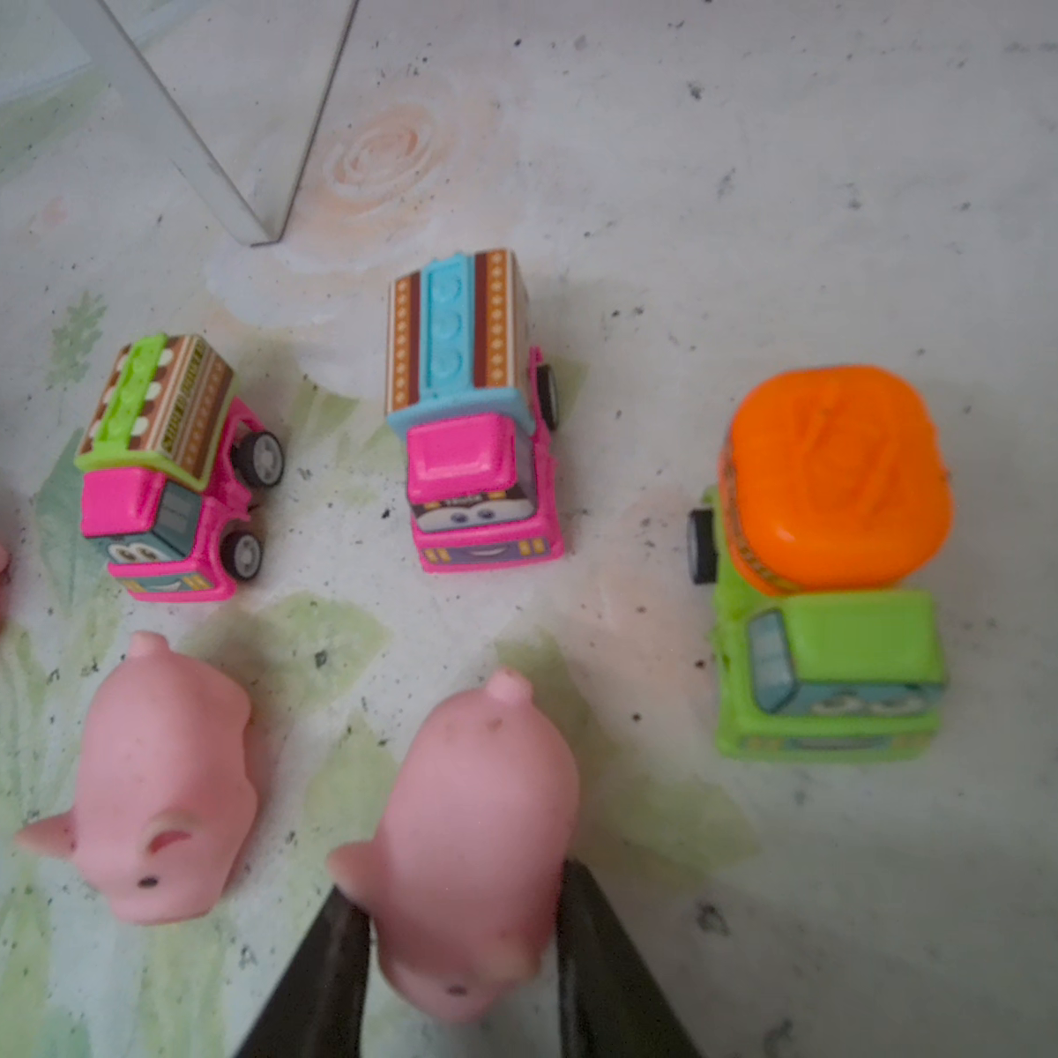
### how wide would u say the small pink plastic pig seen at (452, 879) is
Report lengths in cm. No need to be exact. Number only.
3

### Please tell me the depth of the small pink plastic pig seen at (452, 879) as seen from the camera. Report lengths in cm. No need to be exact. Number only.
8

